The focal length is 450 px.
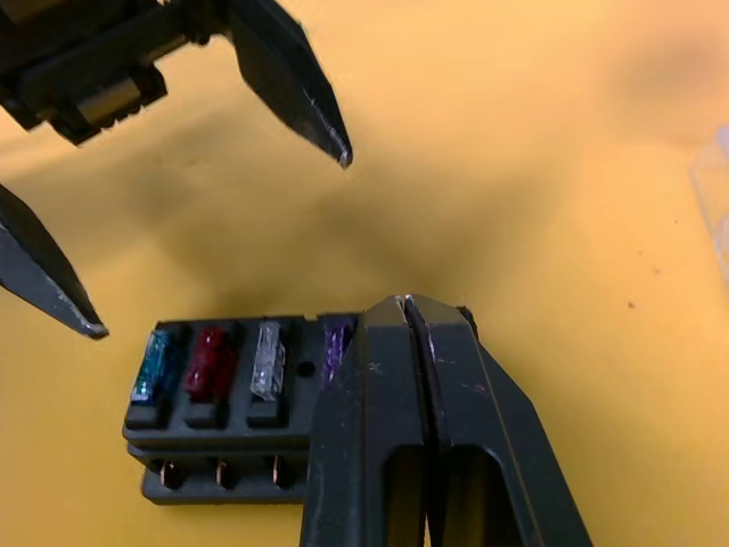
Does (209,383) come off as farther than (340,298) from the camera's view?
No

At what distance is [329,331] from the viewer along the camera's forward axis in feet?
0.409

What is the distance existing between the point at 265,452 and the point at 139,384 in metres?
0.038

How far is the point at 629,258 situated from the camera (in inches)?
6.31

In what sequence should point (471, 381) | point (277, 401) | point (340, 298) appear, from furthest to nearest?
1. point (340, 298)
2. point (277, 401)
3. point (471, 381)

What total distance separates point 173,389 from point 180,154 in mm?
127

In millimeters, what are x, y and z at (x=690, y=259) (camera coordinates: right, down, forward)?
(117, -4, 158)

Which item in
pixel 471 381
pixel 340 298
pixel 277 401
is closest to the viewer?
pixel 471 381

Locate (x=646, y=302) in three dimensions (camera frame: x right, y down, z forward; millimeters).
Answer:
(95, 10, 148)

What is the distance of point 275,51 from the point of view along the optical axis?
121 millimetres

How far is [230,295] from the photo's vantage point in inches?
6.37

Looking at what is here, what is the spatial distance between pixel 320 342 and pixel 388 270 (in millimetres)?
49

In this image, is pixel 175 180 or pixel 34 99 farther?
pixel 175 180

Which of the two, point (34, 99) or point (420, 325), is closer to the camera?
point (420, 325)

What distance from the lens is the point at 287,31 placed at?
121mm

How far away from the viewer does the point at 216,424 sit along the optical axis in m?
0.109

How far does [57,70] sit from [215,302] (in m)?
0.082

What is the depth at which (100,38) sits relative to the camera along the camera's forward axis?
12.2 cm

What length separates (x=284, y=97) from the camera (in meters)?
0.129

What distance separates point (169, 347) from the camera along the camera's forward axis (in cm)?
12.4

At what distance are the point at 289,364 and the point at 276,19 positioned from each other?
9.4cm

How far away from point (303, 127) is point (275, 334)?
0.196 feet

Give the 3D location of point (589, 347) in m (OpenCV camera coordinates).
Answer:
(0.070, 0.024, 0.139)
